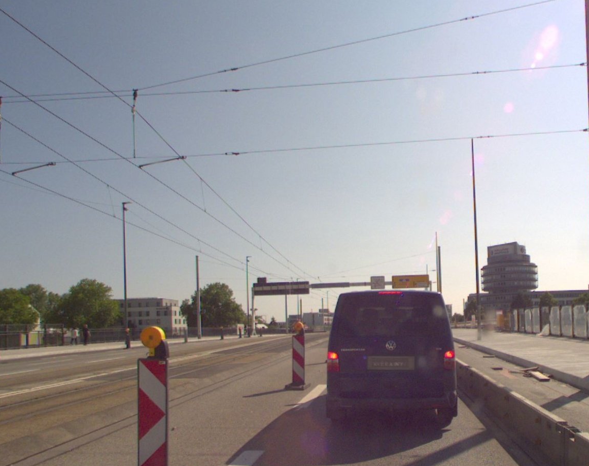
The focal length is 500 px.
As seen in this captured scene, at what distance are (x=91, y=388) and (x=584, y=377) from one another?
35.2 feet

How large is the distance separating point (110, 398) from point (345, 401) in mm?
4983

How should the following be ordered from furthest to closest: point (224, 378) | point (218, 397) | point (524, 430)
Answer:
point (224, 378), point (218, 397), point (524, 430)

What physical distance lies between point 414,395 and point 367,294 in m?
1.52

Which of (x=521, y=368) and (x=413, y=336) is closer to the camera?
(x=413, y=336)

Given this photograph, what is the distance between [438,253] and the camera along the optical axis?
55968 mm

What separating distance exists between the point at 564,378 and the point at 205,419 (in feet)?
28.4

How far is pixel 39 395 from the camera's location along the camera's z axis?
33.6 ft

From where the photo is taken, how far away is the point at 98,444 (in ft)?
21.5

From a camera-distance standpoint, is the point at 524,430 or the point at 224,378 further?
the point at 224,378

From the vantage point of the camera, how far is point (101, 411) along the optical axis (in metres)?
7.97

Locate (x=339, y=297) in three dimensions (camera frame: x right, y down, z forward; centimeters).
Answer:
(66, 88, 693)

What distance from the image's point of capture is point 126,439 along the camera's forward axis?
22.2 ft

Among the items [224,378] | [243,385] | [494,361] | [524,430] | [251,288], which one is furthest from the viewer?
[251,288]

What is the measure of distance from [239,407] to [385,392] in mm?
3399

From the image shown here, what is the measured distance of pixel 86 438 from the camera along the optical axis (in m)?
6.77

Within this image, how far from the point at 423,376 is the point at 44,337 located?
140 feet

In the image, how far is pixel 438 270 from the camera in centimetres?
5552

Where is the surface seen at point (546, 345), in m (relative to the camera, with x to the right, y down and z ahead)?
(10.95, 4.67, 19.68)

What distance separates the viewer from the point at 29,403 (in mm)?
9336

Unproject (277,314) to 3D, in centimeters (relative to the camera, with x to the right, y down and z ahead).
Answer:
(-30, 181, 1138)

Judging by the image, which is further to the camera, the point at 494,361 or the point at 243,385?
the point at 494,361

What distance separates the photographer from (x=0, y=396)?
1030 centimetres
